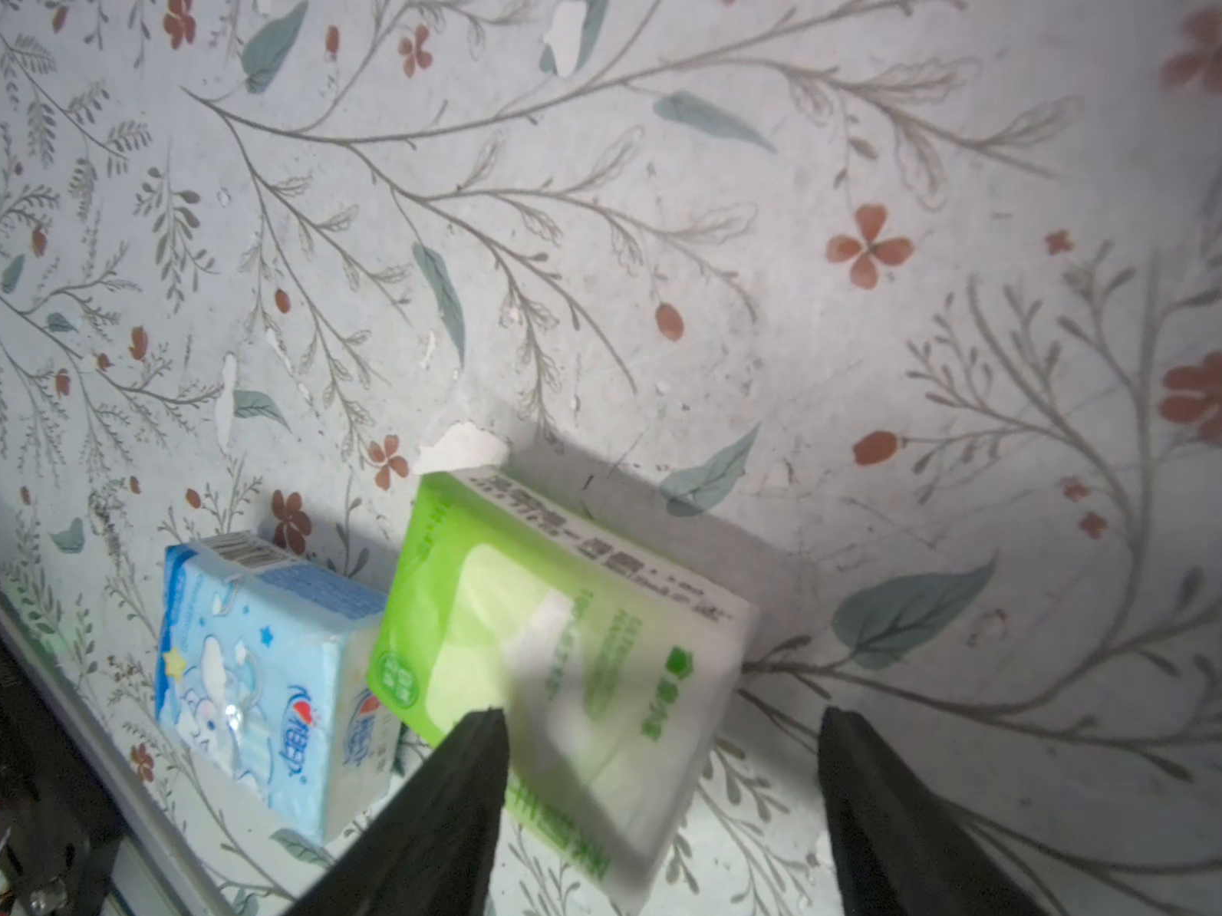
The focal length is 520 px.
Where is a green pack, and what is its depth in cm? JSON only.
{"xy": [547, 621], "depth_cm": 9.5}
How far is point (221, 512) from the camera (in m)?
0.176
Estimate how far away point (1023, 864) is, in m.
0.095
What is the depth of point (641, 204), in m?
0.116
